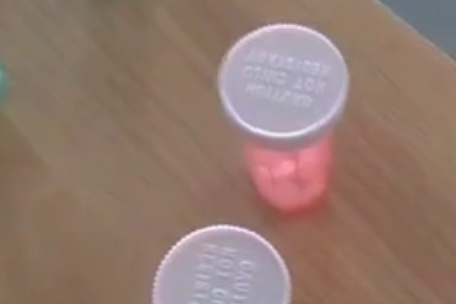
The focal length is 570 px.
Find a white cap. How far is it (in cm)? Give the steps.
Location: (281, 76)
Opposite edges: (218, 87), (347, 87)
Apparent size = 347 − 218 = 129 px
Real size ≈ 2.6 cm
Distance = focal length × real size / apparent size = 570 × 2.6 / 129 = 11.5 cm
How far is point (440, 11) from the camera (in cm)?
129.2
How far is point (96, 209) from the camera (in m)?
0.179
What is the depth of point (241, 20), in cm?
19.1
